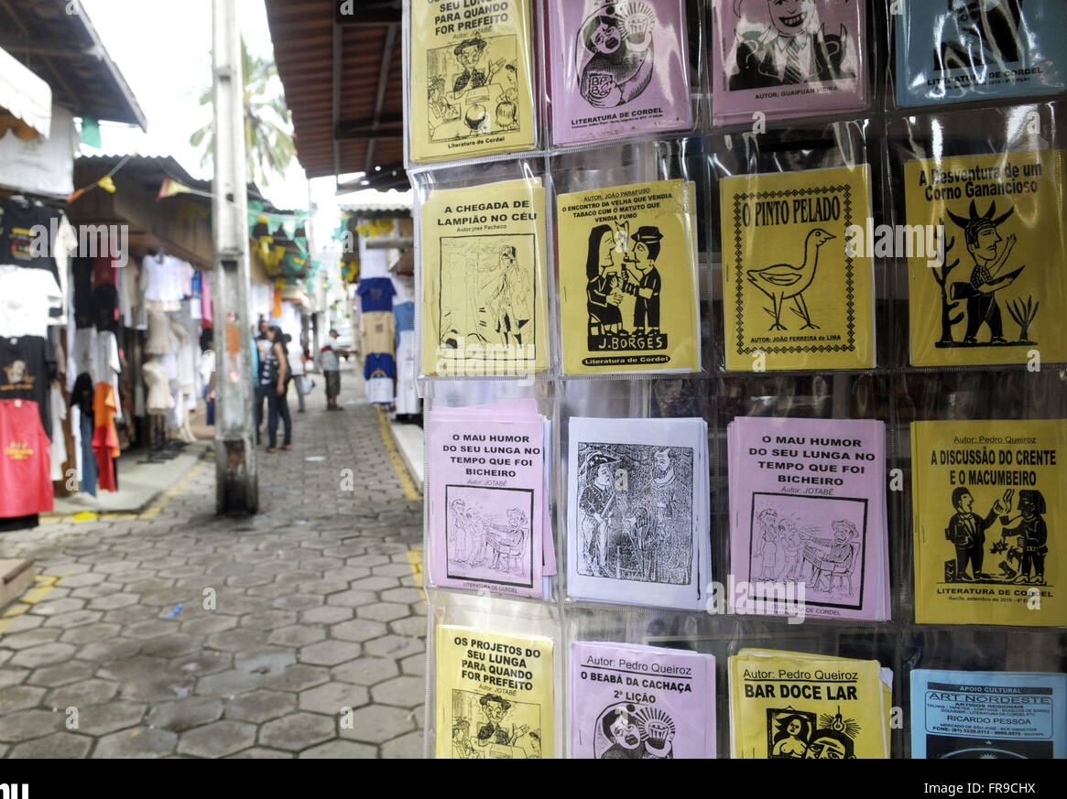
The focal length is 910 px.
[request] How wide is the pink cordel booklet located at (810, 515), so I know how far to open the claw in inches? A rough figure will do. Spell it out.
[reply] Five inches
